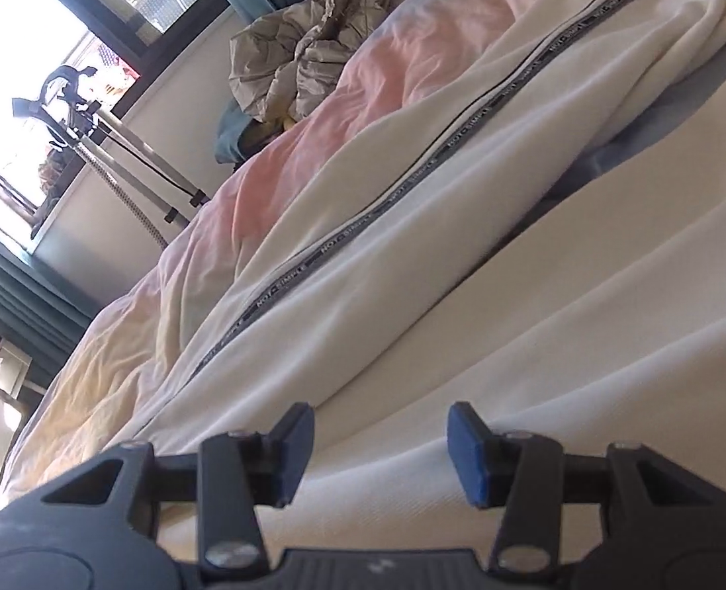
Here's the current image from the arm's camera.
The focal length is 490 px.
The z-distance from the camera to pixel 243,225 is 0.497 meters.
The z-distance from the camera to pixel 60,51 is 1.437 meters.
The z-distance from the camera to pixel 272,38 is 1.220 meters.
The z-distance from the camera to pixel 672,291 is 0.168 meters.
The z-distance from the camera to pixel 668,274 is 0.173 meters.
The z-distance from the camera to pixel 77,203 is 1.580 meters.
